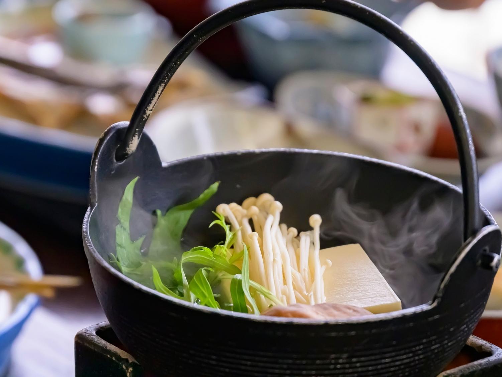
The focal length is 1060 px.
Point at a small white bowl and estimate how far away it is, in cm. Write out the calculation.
Position in the image: (215, 128)
Edge pixels: (147, 131), (284, 125)
Apparent span = √((284 − 147)² + (131 − 125)²) = 137 px
Real span ≈ 8.6 cm
Depth = focal length × real span ÷ apparent span = 1060 × 8.6 ÷ 137 = 66.5 cm
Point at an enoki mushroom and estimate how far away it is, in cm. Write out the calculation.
Position in the image: (277, 251)
Edge pixels: (233, 202), (319, 303)
Apparent span = √((319 − 233)² + (303 − 202)²) = 133 px
Real span ≈ 5.1 cm
Depth = focal length × real span ÷ apparent span = 1060 × 5.1 ÷ 133 = 40.6 cm
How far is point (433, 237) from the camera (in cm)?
40.8
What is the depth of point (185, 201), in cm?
42.0
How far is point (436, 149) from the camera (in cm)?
66.3
